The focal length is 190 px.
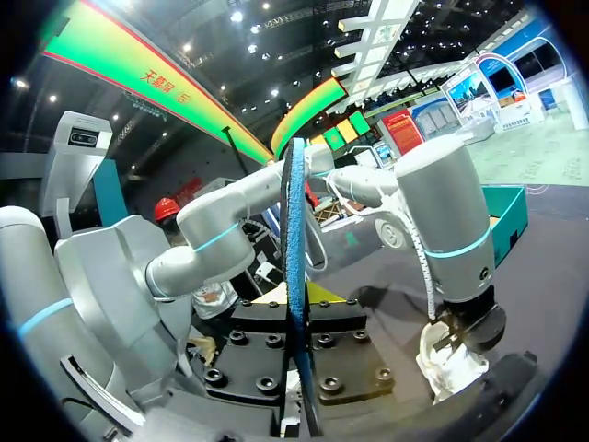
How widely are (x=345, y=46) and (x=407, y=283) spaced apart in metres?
7.13

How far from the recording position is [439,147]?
14.0cm

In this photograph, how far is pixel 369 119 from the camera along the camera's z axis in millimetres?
7563

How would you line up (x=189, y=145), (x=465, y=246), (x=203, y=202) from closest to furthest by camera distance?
1. (x=465, y=246)
2. (x=203, y=202)
3. (x=189, y=145)

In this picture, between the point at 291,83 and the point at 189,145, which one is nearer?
the point at 291,83

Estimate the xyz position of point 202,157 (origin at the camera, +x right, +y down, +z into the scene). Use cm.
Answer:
(-388.4, -219.2, 703.2)

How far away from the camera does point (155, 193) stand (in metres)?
6.56

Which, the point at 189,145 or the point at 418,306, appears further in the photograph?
the point at 189,145

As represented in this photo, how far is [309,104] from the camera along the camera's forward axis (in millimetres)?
6698

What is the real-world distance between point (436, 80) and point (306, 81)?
6358 millimetres

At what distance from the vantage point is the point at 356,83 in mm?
6682

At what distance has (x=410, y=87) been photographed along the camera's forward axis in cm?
675.1

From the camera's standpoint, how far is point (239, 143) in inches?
285.16

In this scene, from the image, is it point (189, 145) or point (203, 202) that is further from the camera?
point (189, 145)

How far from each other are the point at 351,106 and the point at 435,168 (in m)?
9.31

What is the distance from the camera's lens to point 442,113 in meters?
5.48

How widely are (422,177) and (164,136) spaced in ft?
24.80

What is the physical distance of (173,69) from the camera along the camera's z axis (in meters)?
3.39

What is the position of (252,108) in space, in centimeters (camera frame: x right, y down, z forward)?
(-174.3, -391.4, 649.1)

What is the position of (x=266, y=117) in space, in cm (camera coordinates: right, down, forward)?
(-131.1, -382.5, 718.0)

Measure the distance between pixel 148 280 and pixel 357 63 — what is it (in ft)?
26.78

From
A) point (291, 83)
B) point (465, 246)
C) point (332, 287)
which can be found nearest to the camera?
point (465, 246)

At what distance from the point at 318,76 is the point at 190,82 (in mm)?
4630
